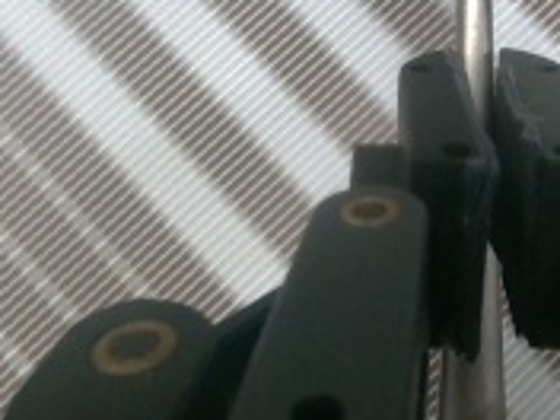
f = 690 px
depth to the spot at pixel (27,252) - 14.0 cm.
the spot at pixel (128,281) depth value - 13.6 cm.
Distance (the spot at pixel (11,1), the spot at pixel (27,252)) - 4.8 cm.
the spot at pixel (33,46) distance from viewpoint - 14.1 cm.
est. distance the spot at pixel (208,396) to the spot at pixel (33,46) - 9.9 cm.
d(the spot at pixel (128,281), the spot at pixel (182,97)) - 3.6 cm.
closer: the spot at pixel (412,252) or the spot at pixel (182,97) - The spot at pixel (412,252).
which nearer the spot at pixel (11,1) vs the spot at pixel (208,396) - The spot at pixel (208,396).
